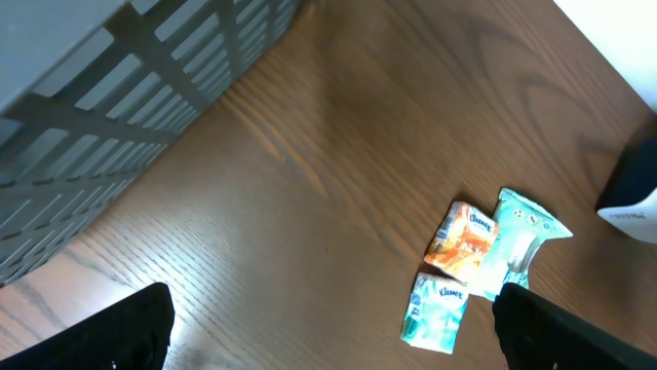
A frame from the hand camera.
You point straight at the grey slatted basket seen at (115, 102) after moving 0.092 meters left and 0.042 meters up.
The orange packet seen at (462, 243) lies ahead of the gripper tips, along the gripper axis, by 0.210 meters.
The estimated depth of the grey slatted basket seen at (115, 102) from the camera is 0.143 meters.
